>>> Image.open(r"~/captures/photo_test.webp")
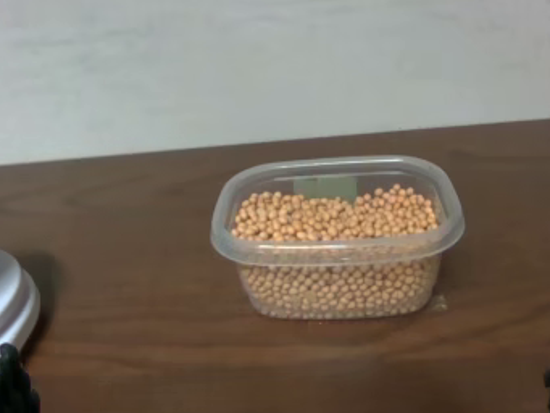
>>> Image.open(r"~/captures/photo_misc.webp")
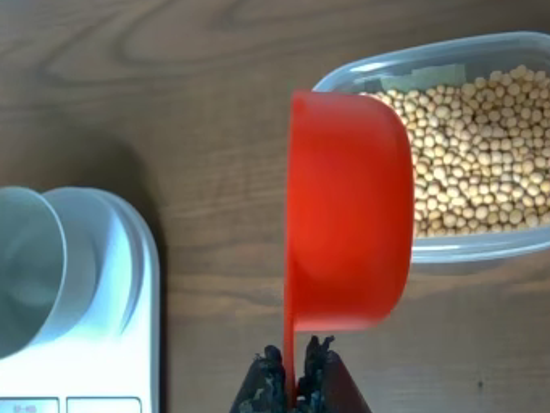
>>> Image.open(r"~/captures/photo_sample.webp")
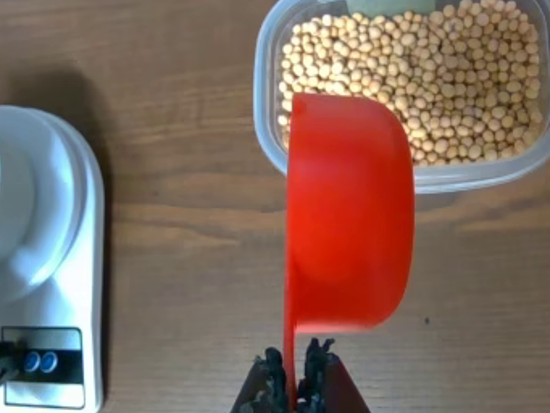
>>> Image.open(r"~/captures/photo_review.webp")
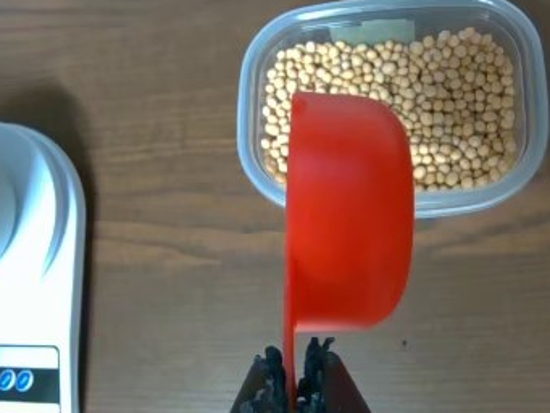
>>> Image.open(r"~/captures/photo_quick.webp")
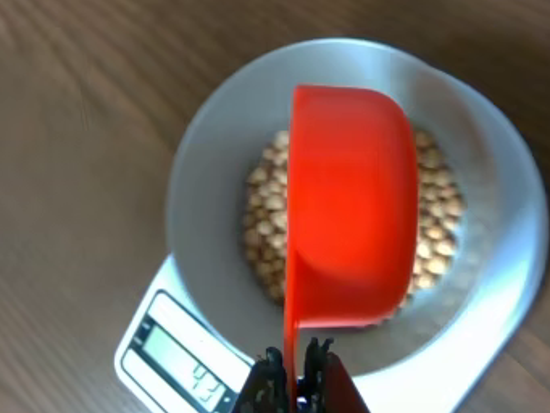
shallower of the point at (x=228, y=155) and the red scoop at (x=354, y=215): the red scoop at (x=354, y=215)
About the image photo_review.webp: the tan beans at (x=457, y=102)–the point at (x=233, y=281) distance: 7.1 in
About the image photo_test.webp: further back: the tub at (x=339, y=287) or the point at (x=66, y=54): the point at (x=66, y=54)
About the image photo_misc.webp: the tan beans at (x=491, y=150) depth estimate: 11.5 in
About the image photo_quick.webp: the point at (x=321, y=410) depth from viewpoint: 2.8 in
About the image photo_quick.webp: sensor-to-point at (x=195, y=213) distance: 8.3 in
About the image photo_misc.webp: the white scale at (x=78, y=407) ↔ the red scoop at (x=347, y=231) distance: 14.3 in
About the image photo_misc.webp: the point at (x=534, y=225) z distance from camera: 10.6 in
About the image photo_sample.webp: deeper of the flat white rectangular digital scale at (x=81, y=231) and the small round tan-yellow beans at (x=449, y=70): the flat white rectangular digital scale
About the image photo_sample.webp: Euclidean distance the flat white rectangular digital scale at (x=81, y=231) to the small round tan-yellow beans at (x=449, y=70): 10.1 in
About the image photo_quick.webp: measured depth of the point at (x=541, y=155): 9.1 in
